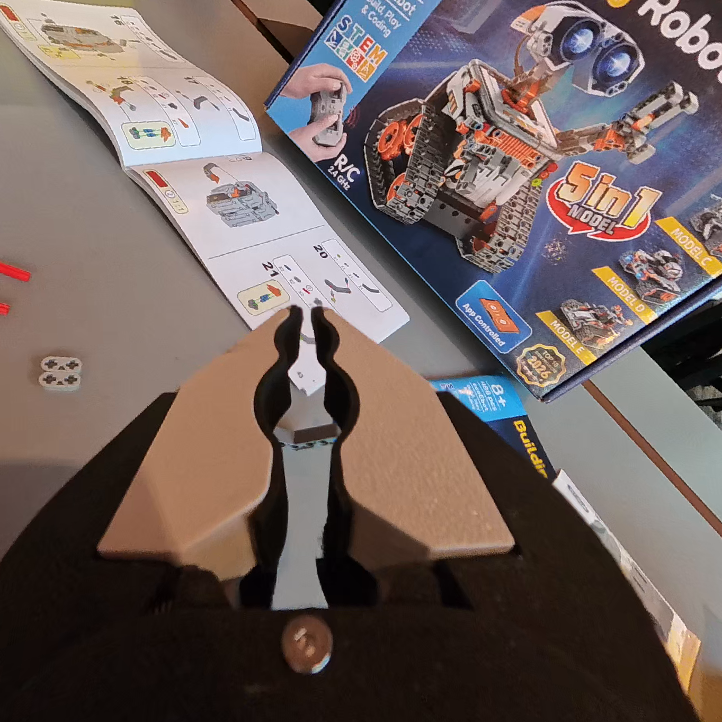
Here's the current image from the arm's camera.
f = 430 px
Question: how far away is the grey table at <81, 444> from the camera in this shot
Measure in mm.
Answer: Maybe 167 millimeters.

Question: how far away is pixel <197, 135> from the camera in this shot
Measure in mm.
Answer: Maybe 288 millimeters.

Question: how far away is the open instruction booklet at <190, 146> from the camera in this shot
Measure in mm.
Answer: Maybe 286 millimeters.

Question: how far away is pixel <402, 86> from the camera in this shot
Measure in mm.
Answer: Maybe 305 millimeters.

Question: how far away is pixel <145, 60> from the camera in this shot
Measure in mm.
Answer: Maybe 309 millimeters.

Question: how far away is the kit box at <576, 114> from the camera in this shot
Measure in mm.
Answer: Maybe 282 millimeters.

Question: Has pixel <675, 431> got more than 350 millimeters of space between it and the camera?
Answer: yes

Question: How far back from the lens is pixel <159, 483>? Measure in mm.
Answer: It's about 72 millimeters away.

